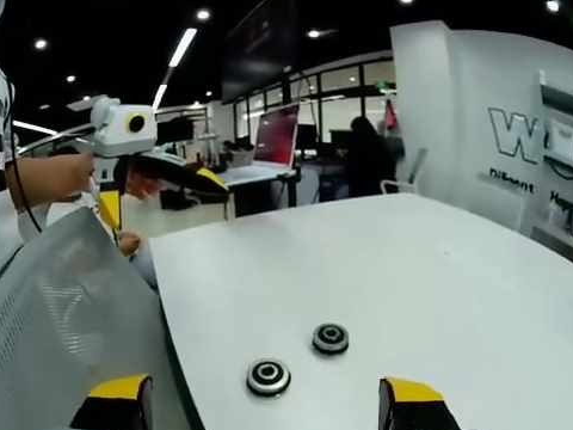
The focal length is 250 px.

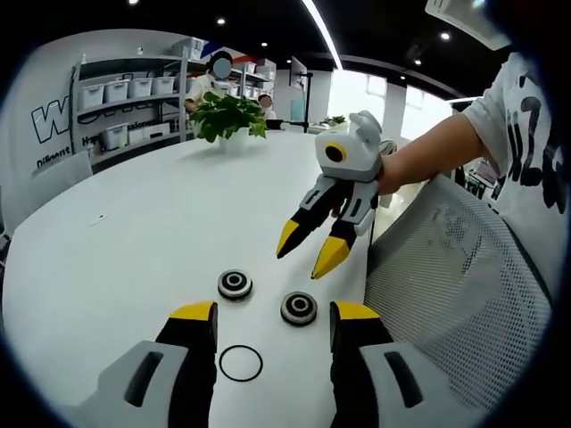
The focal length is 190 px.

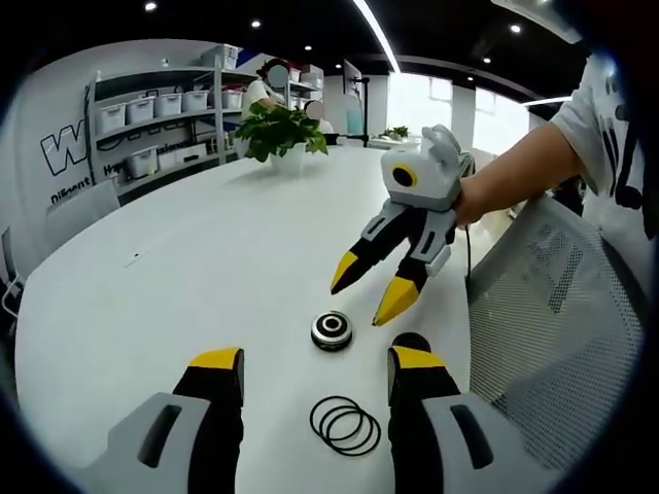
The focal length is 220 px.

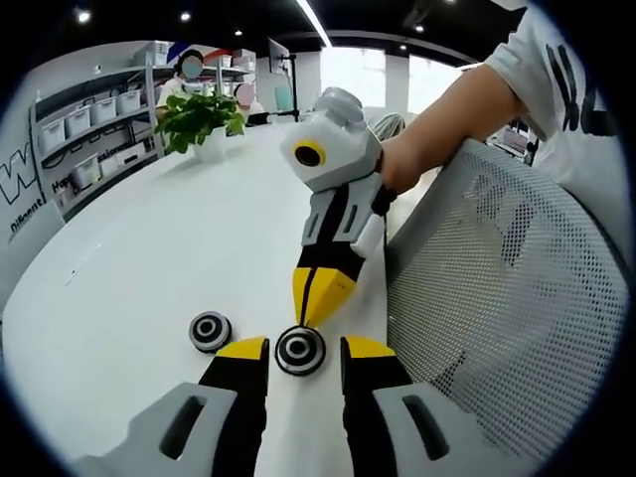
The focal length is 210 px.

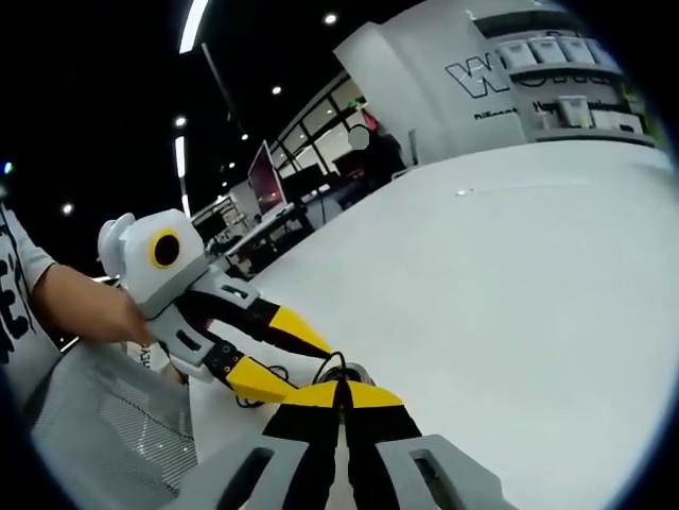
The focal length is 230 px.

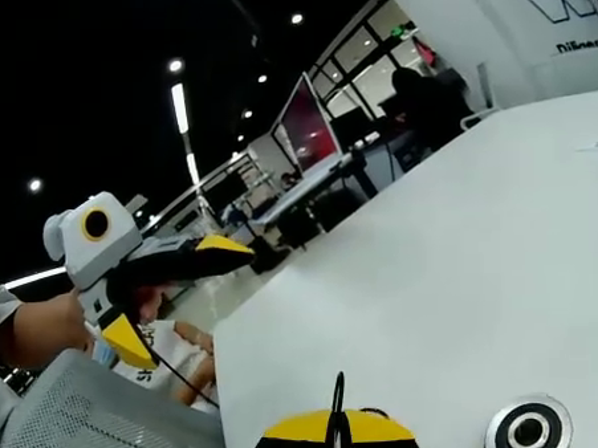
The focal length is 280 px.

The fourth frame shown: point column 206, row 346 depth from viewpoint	153mm
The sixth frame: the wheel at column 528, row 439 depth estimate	58mm
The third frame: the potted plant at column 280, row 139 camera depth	714mm
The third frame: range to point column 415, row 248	193mm
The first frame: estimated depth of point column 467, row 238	627mm
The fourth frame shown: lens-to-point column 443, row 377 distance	132mm
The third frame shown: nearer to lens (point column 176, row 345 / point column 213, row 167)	Point column 176, row 345
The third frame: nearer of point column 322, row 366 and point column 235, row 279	Point column 322, row 366
